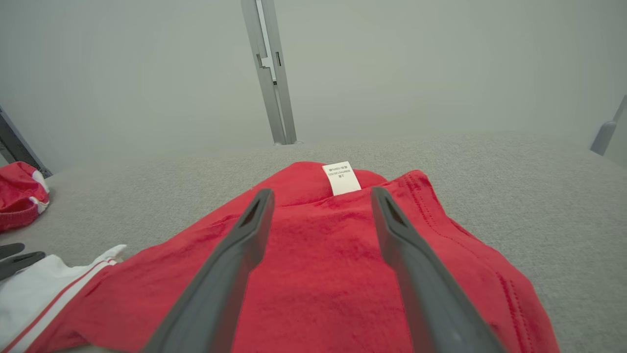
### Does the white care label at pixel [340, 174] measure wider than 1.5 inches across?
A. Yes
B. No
B. No

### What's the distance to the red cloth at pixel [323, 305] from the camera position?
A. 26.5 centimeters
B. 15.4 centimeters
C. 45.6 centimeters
B. 15.4 centimeters

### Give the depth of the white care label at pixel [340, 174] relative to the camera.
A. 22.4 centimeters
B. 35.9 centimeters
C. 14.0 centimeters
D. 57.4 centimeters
A. 22.4 centimeters

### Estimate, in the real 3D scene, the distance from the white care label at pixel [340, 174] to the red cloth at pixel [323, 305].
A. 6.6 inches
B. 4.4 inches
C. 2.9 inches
B. 4.4 inches

